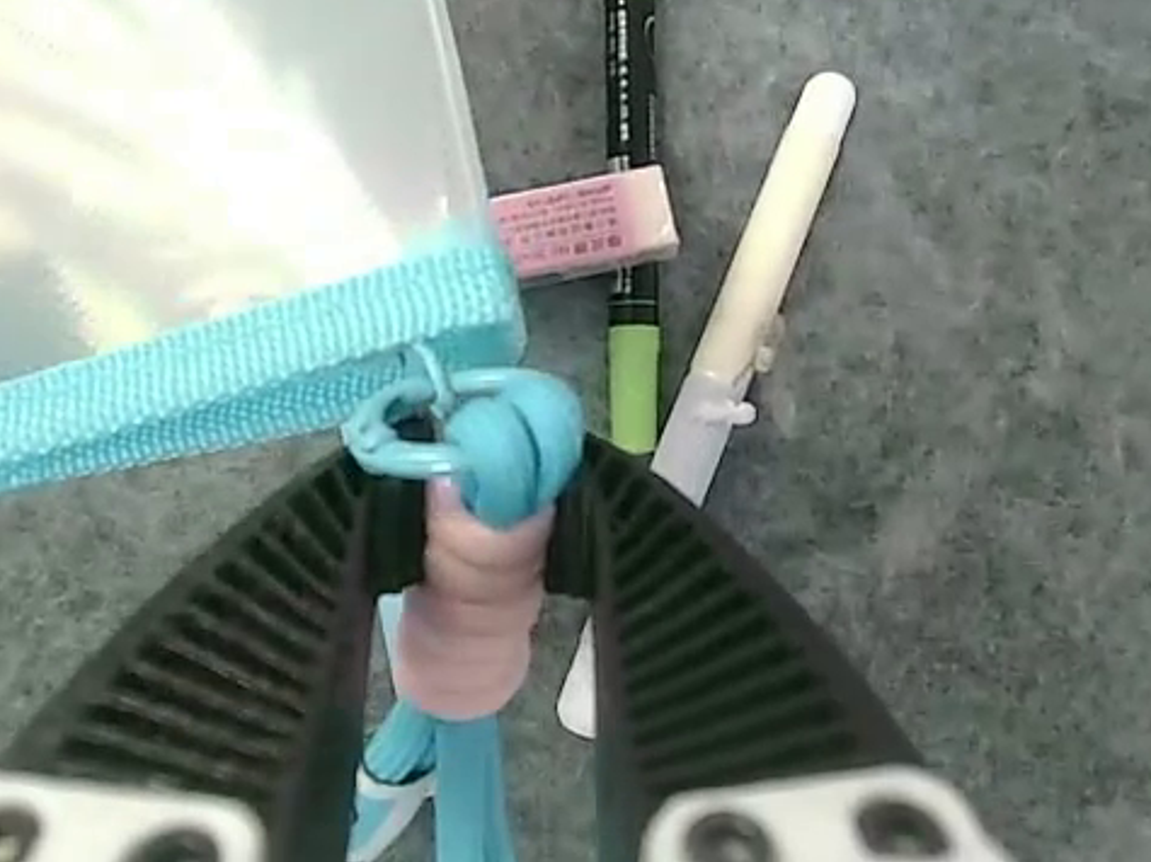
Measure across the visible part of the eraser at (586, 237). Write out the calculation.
True size ≈ 1.8 cm
Edge pixels: (575, 180), (594, 272)
Apparent size = √((594 − 575)² + (272 − 180)²) = 94 px
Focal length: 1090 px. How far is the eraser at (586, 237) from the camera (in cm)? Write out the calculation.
Distance = focal length × true size / apparent size = 1090 × 1.8 / 94 = 20.9 cm
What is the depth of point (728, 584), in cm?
10.0
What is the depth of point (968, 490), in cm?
22.6
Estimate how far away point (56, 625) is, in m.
0.201
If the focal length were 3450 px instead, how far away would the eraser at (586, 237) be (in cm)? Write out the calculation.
Distance = focal length × true size / apparent size = 3450 × 1.8 / 94 = 66.1 cm
